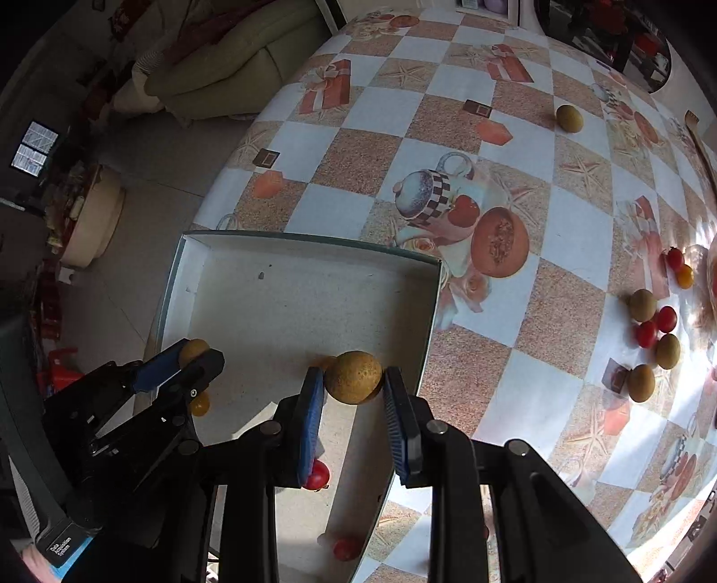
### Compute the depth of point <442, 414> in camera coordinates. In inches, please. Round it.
6 inches.

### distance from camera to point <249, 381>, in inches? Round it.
8 inches.

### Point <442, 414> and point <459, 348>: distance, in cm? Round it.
4 centimetres.

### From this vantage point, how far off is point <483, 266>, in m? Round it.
0.17 metres.

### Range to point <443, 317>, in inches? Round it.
7 inches.

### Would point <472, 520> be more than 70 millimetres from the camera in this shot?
Nope.

